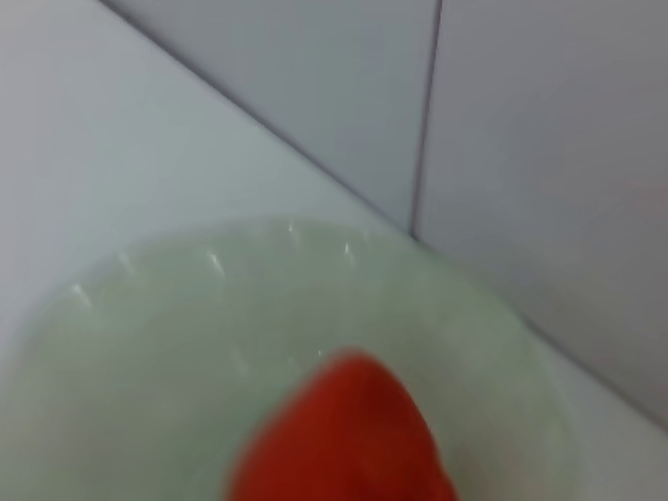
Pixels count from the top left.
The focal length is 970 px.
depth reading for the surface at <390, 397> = 371 mm
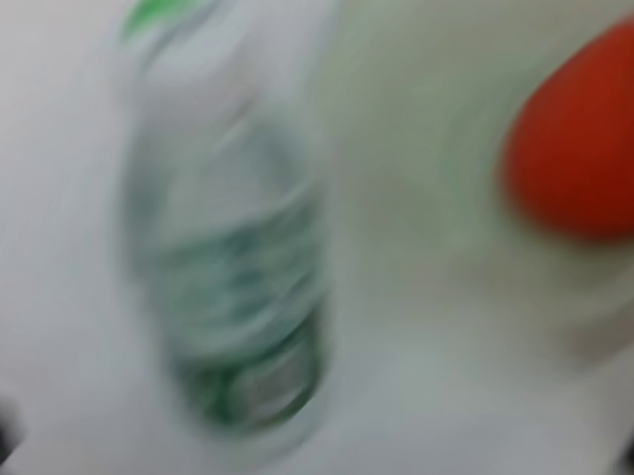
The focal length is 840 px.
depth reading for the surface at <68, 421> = 356 mm
